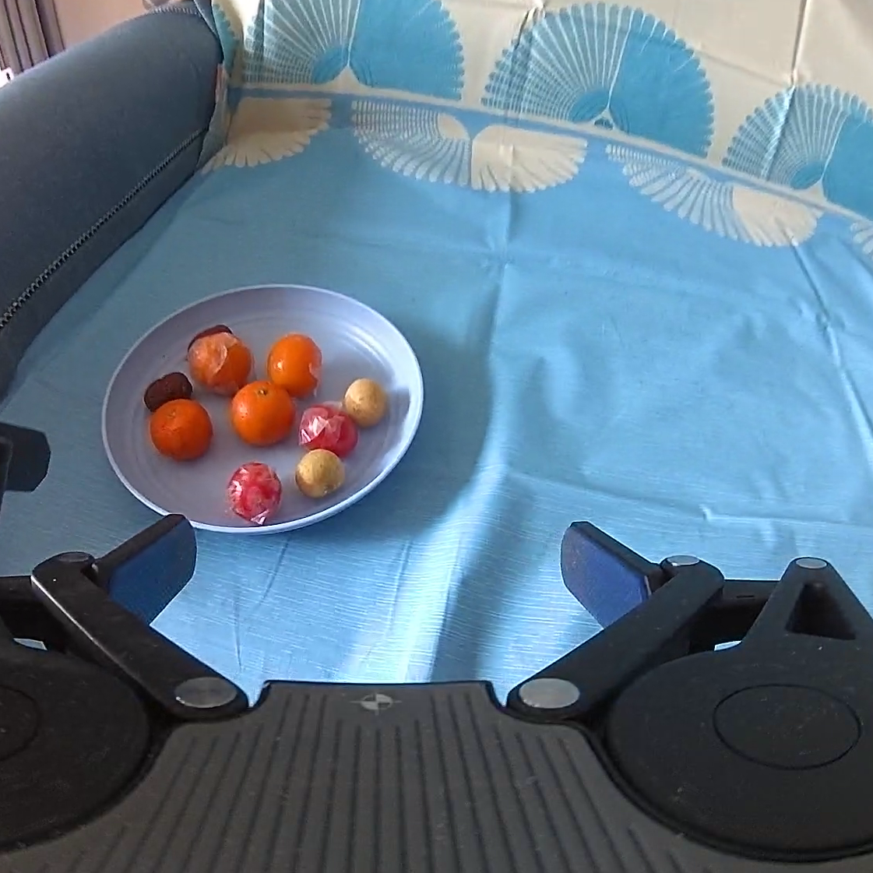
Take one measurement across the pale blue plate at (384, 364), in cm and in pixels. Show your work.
Actual span ≈ 19.8 cm
Edge pixels: (100, 424), (423, 395)
Span in pixels = √((423 − 100)² + (424 − 395)²) = 324 px
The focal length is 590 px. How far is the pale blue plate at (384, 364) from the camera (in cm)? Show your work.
Depth = focal length × actual span ÷ span in pixels = 590 × 19.8 ÷ 324 = 36.1 cm
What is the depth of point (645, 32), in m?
0.514
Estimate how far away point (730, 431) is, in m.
0.347
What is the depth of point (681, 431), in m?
0.350
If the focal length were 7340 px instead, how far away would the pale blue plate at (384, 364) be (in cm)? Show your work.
Depth = focal length × actual span ÷ span in pixels = 7340 × 19.8 ÷ 324 = 448.6 cm
